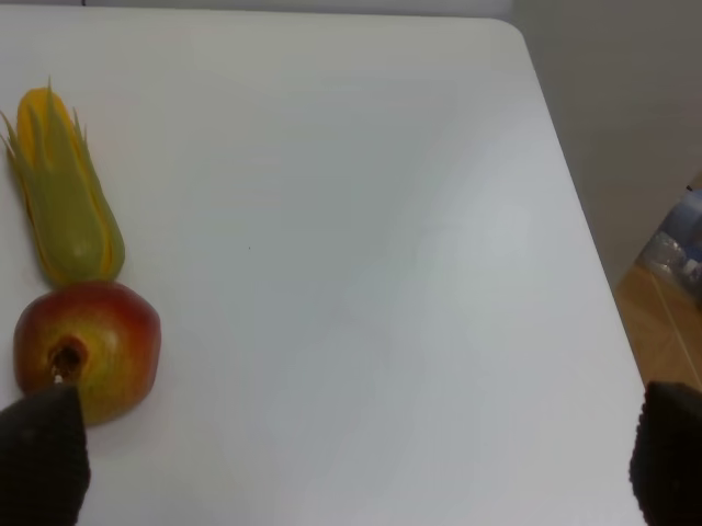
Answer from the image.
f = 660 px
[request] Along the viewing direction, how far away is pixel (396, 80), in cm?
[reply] 58.5 cm
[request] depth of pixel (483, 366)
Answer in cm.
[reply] 41.4 cm
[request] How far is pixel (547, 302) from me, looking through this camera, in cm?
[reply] 44.4 cm
